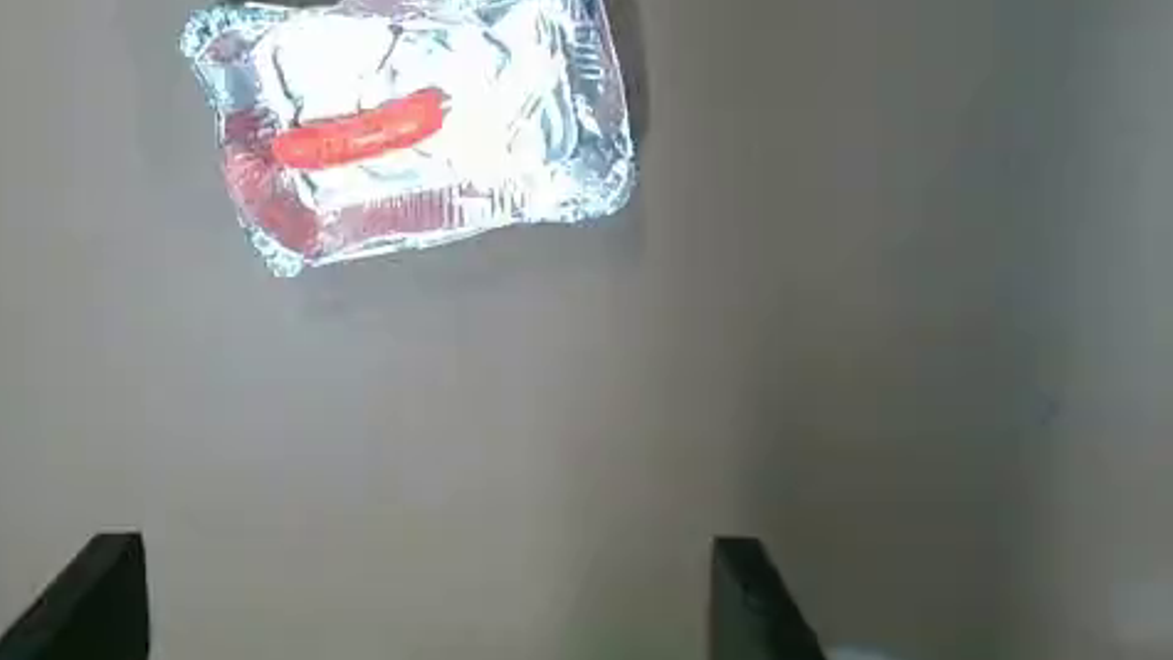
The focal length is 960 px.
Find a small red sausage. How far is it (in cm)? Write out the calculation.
Pixel: (329, 142)
Endpoints: (274, 159), (445, 110)
Apparent size = sqrt((445 - 274)^2 + (159 - 110)^2) = 178 px
Real size ≈ 10.3 cm
Depth = focal length * real size / apparent size = 960 * 10.3 / 178 = 55.6 cm
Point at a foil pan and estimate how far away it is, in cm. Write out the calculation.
Pixel: (445, 105)
Endpoints: (219, 157), (615, 59)
Apparent size = sqrt((615 - 219)^2 + (157 - 59)^2) = 408 px
Real size ≈ 22.6 cm
Depth = focal length * real size / apparent size = 960 * 22.6 / 408 = 53.2 cm
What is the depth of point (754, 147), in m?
0.563
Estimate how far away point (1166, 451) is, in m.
0.611
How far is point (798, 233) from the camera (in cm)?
57.7
